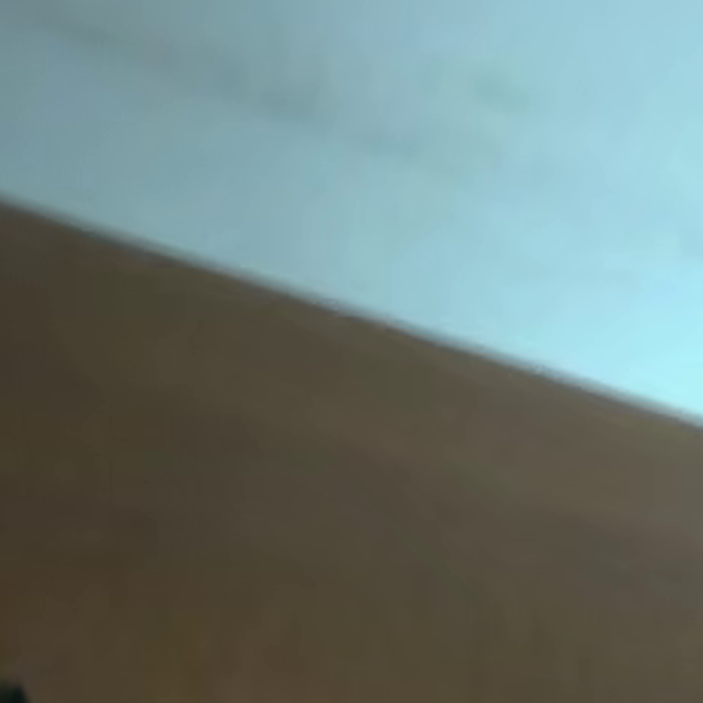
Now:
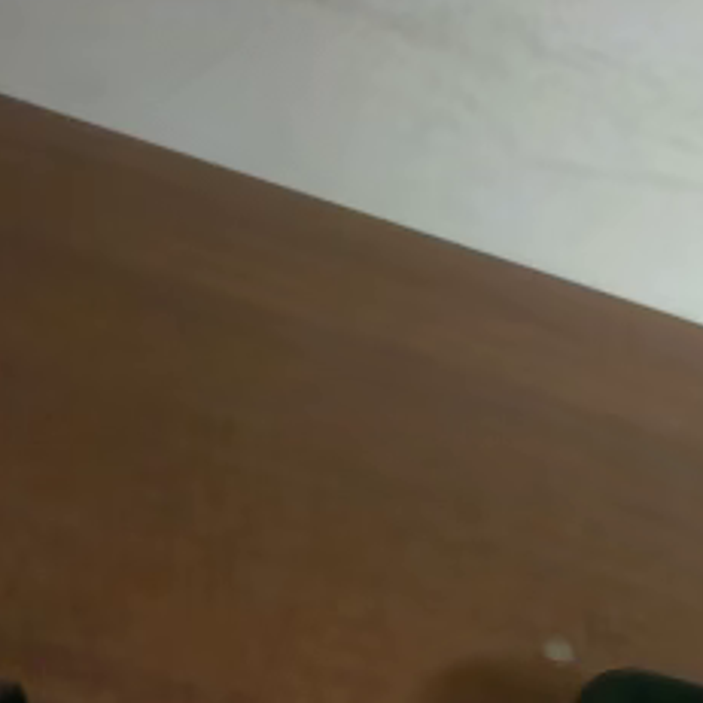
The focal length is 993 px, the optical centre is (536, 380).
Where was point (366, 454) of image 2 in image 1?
[336, 565]
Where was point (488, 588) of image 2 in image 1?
[439, 696]
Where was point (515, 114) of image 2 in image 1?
[483, 219]
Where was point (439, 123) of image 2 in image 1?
[413, 226]
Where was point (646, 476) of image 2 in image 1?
[592, 573]
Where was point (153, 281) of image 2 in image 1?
[147, 393]
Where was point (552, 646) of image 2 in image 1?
out of view
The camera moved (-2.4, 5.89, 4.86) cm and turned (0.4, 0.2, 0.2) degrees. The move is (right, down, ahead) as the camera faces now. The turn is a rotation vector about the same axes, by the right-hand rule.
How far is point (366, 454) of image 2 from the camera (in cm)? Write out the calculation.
Same point in image 1: (336, 565)
Lens distortion: small
With the camera's turn undone = (336, 565) rotated by (-0.4, -0.2, -0.2) degrees = (333, 573)
Disparity in y = 573 − 454 = 119 px
Pixels from centre = 573 − 380 = 193 px
Depth = (focal length × move down − pixels from centre × move ahead) / disparity = (993 × 5.89 − 193 × 4.86) / 119 = (5848.77 − 937.98) / 119 = 4910.79 / 119 = 41.3 cm
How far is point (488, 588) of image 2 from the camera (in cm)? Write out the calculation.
Same point in image 1: (439, 696)
Lens distortion: small
With the camera's turn undone = (439, 696) rotated by (-0.4, -0.2, -0.2) degrees = (436, 704)
Disparity in y = 704 − 588 = 116 px
Pixels from centre = 704 − 380 = 324 px
Depth = (focal length × move down − pixels from centre × move ahead) / disparity = (993 × 5.89 − 324 × 4.86) / 116 = (5848.77 − 1574.64) / 116 = 4274.13 / 116 = 36.8 cm
